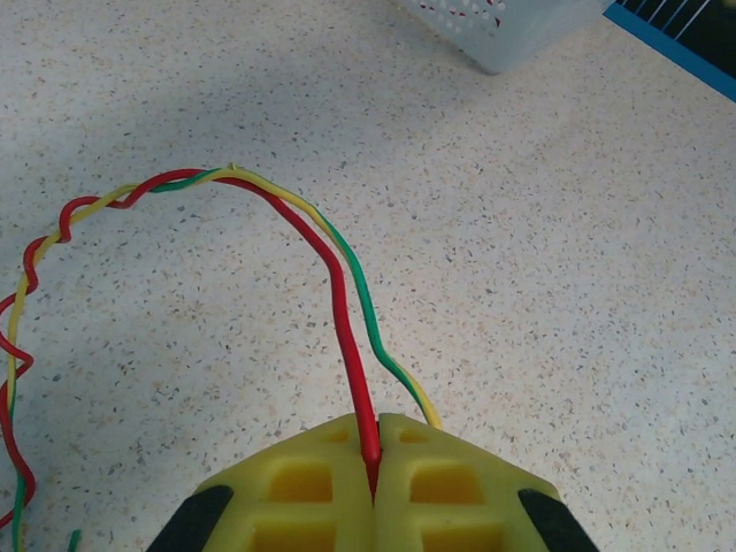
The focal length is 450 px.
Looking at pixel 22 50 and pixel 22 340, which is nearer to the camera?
pixel 22 340

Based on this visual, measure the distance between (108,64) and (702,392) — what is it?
444 mm

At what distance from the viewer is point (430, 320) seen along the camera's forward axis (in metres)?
0.259

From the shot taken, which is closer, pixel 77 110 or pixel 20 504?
pixel 20 504

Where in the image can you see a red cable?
(339, 289)

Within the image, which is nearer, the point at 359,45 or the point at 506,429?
the point at 506,429

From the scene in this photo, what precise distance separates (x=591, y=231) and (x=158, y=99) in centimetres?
31.7

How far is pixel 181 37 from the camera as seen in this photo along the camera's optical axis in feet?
1.114

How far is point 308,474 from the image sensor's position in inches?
2.82

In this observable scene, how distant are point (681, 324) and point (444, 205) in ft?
0.572

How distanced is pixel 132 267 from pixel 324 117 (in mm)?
169

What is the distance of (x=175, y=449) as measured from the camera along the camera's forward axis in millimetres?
201

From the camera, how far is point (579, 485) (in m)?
0.226

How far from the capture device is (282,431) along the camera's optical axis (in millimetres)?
213

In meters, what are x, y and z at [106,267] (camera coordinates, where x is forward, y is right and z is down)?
(0.237, -0.140, -0.004)

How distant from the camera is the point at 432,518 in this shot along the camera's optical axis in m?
0.058

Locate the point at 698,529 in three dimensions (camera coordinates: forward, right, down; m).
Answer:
(0.226, 0.168, 0.129)

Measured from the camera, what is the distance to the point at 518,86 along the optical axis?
390 mm
